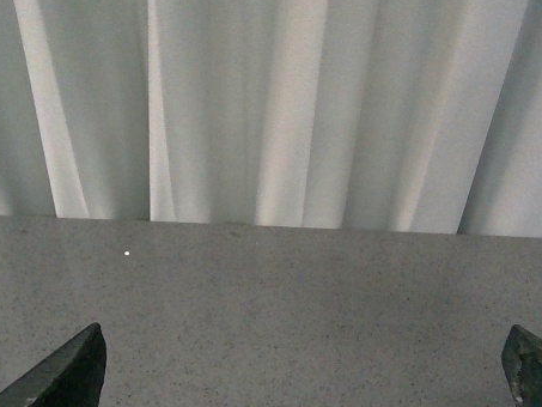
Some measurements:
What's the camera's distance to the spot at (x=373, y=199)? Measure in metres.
0.69 m, roughly.
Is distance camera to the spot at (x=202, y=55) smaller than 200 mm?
no
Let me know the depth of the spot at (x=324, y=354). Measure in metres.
Its depth is about 0.46 m.
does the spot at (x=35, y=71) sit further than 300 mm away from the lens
yes
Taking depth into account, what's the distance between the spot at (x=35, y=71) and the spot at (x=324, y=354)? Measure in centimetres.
It comes to 45 cm.
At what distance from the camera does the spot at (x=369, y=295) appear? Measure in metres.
It's roughly 0.55 m from the lens.
